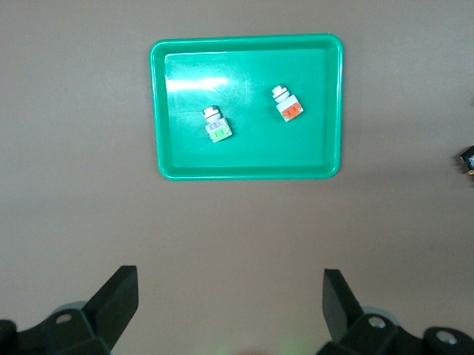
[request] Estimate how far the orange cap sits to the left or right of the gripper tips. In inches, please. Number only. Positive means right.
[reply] 3.0
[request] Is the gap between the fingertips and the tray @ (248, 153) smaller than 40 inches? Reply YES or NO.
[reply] YES
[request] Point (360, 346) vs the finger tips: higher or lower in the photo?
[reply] lower
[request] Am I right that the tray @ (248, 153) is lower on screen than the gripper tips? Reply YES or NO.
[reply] NO
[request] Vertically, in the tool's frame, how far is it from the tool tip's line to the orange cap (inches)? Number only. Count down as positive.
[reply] -5.4
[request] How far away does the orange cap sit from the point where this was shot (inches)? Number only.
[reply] 21.7
